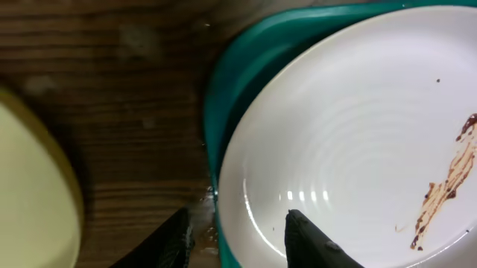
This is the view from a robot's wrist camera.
The sideways correction needed to align the end effector with the white plate located at x=343, y=145 is 6 cm right.
The in-plane displacement between the gripper axis and the tray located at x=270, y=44 amounts to 2 cm right and 6 cm up.
Projected onto the approach axis, the distance from the fingertips to the tray comes to 6 cm.
